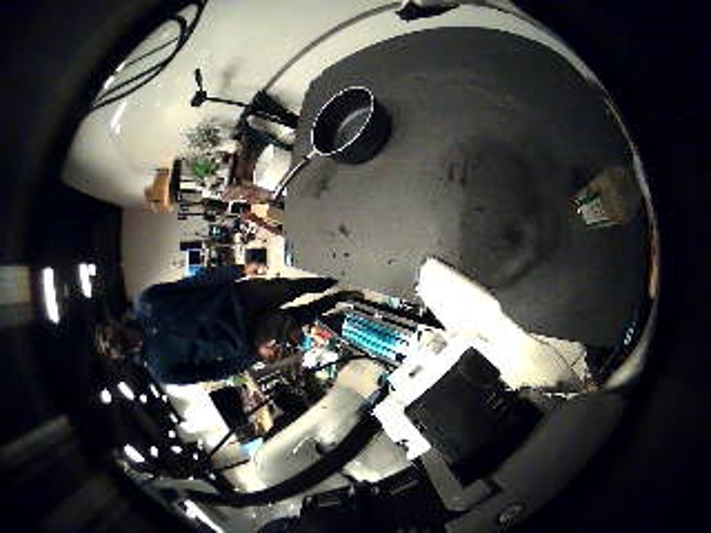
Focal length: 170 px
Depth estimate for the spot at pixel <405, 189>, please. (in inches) 13.5 inches.
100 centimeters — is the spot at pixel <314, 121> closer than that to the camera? Yes.
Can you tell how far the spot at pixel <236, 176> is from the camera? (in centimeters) 95.8 centimeters.
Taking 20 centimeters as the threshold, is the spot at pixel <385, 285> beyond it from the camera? Yes.
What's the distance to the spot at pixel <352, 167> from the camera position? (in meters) 0.426 meters.
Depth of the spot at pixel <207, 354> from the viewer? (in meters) 0.529 meters.
